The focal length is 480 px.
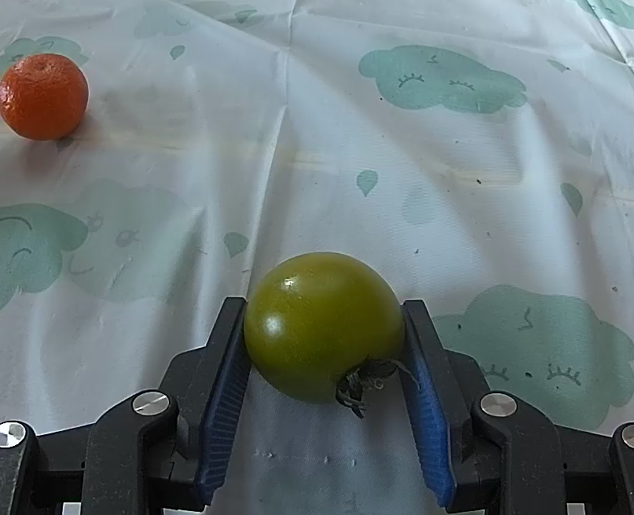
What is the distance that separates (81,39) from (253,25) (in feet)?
0.301

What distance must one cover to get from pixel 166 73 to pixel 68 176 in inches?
2.53

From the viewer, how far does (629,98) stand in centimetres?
18.7

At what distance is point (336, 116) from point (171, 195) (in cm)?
6.7

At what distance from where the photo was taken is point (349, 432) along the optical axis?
0.381 ft

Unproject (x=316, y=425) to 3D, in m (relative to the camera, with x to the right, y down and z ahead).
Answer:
(0.000, 0.043, 0.117)

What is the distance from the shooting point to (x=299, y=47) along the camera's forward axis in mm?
198

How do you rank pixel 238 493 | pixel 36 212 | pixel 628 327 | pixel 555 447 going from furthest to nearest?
pixel 36 212 → pixel 628 327 → pixel 238 493 → pixel 555 447

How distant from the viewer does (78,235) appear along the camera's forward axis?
0.482 ft

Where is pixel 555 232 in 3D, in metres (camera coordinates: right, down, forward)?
(0.078, -0.006, 0.145)

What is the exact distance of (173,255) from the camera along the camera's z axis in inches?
5.63

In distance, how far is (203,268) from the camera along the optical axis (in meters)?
0.141

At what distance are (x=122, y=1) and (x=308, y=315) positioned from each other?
0.228m

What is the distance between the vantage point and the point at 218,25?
0.207 m

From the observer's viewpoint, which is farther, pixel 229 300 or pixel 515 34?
pixel 515 34

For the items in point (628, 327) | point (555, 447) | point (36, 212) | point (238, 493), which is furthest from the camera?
point (36, 212)

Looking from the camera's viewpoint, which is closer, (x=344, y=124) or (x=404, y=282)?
(x=404, y=282)

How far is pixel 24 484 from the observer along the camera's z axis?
0.201 feet

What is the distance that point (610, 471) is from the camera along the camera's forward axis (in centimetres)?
6.8

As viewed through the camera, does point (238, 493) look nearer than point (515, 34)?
Yes

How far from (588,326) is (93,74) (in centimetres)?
22.0

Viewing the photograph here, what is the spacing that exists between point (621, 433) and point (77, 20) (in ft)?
0.945

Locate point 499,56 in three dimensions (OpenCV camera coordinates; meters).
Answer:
(0.085, -0.091, 0.199)
